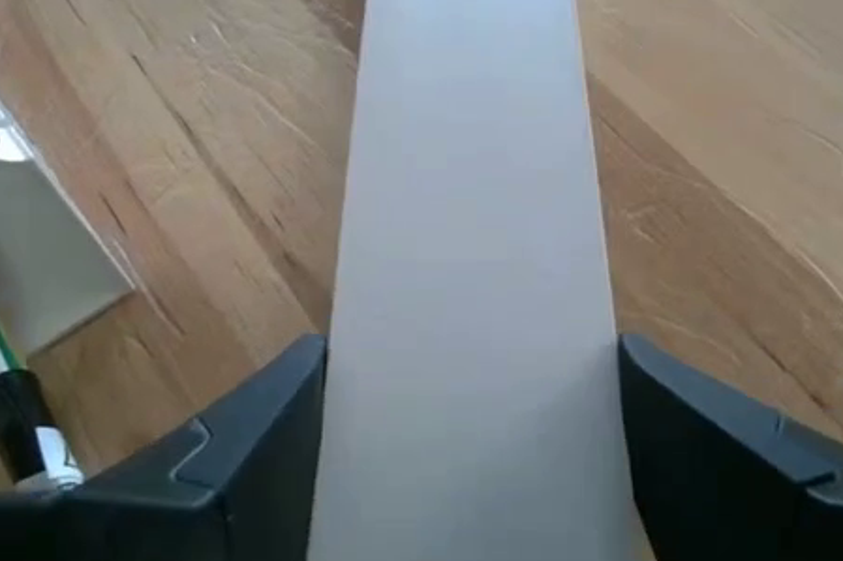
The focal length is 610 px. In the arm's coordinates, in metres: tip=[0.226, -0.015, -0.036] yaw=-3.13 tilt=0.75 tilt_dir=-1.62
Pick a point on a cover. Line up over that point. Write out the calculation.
Cover: pixel (464, 250)
Where the gripper would land: (474, 371)
Offset right in the picture ≈ -0.003 m
Offset up in the picture ≈ 0.020 m
Picture right, in the arm's axes = (cos(yaw), sin(yaw)) = (cos(-3.13), sin(-3.13)) = (-1.000, -0.012)
Picture up, in the arm's axes = (-sin(yaw), cos(yaw)) = (0.012, -1.000)
Move = offset right · picture right + offset up · picture up = -0.003 · (-1.000, -0.012) + 0.020 · (0.012, -1.000) = (0.003, -0.020) m
Goal = tip + move = (0.226, -0.015) + (0.003, -0.020) = (0.229, -0.035) m
Distance to move = √(0.003² + (-0.020)²) = 0.02022 m
Already lined up (within 0.02 m)? 0.02022 ≥ 0.02, so no
